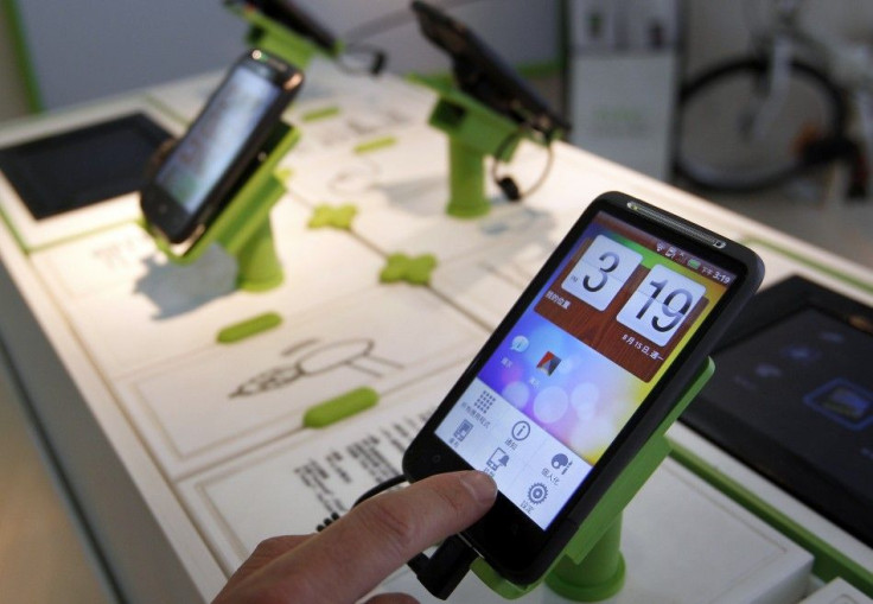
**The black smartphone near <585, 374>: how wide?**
6.2 centimetres

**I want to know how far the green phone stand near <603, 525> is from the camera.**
43.3 centimetres

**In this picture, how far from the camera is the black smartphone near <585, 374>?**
44.6 centimetres

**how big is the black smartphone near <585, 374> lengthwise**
12.9 centimetres

